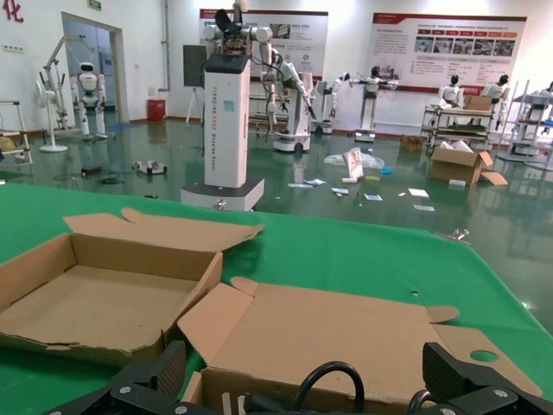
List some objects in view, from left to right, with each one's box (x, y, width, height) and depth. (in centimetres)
- open cardboard box: [0, 209, 263, 157]; 47.1 cm
- white standing fan: [35, 80, 33, 72]; 491.6 cm
- white humanoid robot: [71, 62, 36, 76]; 514.7 cm
- white mobile robot: [132, 161, 36, 15]; 409.6 cm
- red bin: [147, 99, 19, 22]; 681.3 cm
- open cardboard box: [178, 278, 363, 136]; 35.0 cm
- white mobile robot: [181, 2, 91, 209]; 271.3 cm
- red and white poster: [199, 9, 129, 71]; 610.3 cm
- white humanoid robot: [263, 49, 52, 103]; 532.6 cm
- black cable: [291, 361, 74, 52]; 24.6 cm
- white mobile robot: [312, 73, 39, 61]; 635.8 cm
- clear plastic bag: [324, 153, 61, 16]; 487.1 cm
- white humanoid robot: [350, 67, 48, 76]; 628.1 cm
- red and white poster: [368, 13, 158, 81]; 588.5 cm
- open cardboard box: [429, 147, 79, 39]; 438.7 cm
- white humanoid robot: [430, 75, 34, 51]; 534.9 cm
- white humanoid robot: [480, 74, 30, 57]; 516.6 cm

